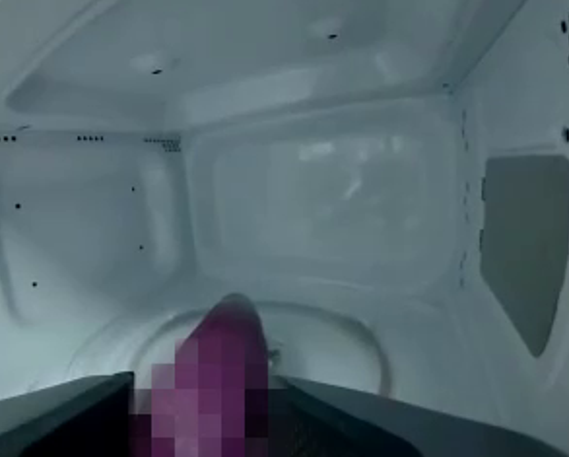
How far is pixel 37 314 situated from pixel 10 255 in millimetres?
50

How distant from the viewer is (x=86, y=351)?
0.18m

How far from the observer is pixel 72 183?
201 millimetres

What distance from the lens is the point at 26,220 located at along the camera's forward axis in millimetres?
158

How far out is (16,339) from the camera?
14.1cm

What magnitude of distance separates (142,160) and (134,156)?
0.036 feet

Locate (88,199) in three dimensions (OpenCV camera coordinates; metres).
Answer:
(-0.170, -0.027, 0.218)

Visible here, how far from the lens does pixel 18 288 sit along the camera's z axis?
0.489 ft

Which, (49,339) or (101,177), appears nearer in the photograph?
(49,339)

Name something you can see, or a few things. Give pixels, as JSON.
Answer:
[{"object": "glass turntable", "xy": [350, 352]}, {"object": "purple eggplant", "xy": [204, 403]}]

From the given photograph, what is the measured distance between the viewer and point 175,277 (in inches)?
12.31

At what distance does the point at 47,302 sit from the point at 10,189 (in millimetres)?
91

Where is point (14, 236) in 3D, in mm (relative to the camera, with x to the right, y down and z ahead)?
(-187, 5, 149)

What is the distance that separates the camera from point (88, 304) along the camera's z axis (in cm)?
20.6

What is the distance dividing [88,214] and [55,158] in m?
0.06

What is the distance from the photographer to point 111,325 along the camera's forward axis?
0.22 meters
